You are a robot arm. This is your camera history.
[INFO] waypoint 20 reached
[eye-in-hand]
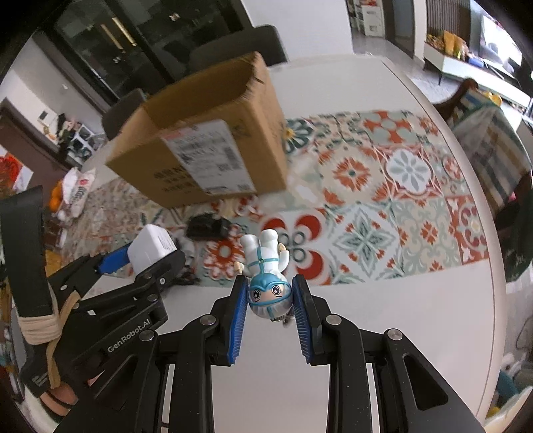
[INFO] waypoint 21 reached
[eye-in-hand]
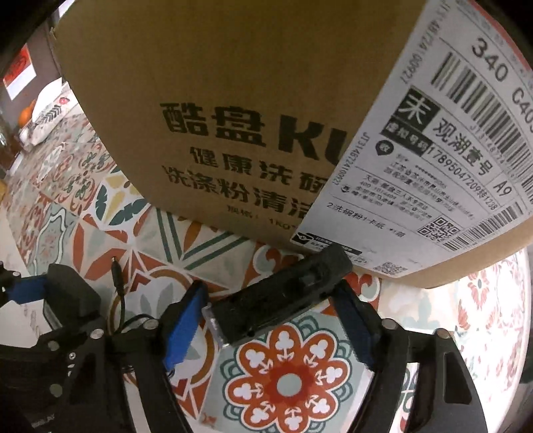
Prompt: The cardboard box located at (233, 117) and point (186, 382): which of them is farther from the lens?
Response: Point (186, 382).

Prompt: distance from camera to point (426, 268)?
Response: 0.086 m.

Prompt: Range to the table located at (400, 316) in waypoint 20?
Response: 0.184 m.

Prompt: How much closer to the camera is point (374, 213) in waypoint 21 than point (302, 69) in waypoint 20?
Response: 0.350 m.

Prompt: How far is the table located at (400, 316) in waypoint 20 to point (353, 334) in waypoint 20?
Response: 0.180 m.

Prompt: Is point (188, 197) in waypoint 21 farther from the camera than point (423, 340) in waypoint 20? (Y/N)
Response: N.

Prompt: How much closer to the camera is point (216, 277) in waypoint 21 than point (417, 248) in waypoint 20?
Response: 0.078 m.

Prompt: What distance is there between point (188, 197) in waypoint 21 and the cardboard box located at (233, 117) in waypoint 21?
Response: 0.066 m.

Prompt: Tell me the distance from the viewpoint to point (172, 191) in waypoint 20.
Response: 0.282 m.

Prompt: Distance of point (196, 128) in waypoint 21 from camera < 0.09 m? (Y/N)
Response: Y.

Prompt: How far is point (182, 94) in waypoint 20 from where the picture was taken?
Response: 0.261 m.

